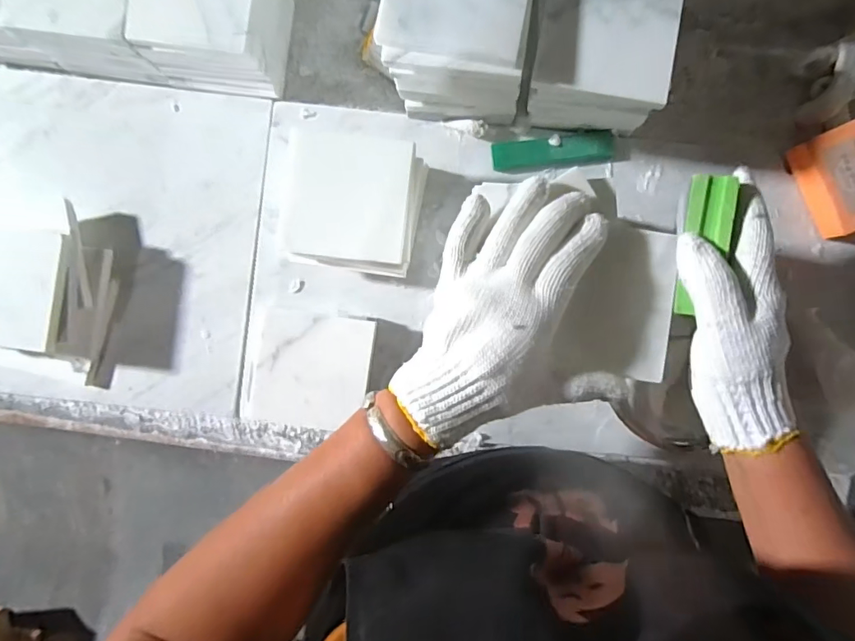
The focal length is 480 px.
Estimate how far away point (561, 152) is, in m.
0.450
